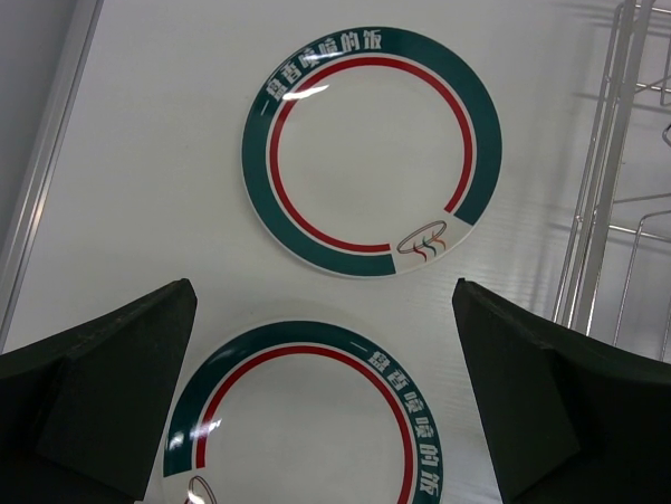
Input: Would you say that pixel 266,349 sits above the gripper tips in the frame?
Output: No.
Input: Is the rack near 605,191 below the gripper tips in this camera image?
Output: No.
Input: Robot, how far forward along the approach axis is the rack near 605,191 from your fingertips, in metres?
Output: 0.153 metres.
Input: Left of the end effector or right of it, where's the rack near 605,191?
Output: Right.
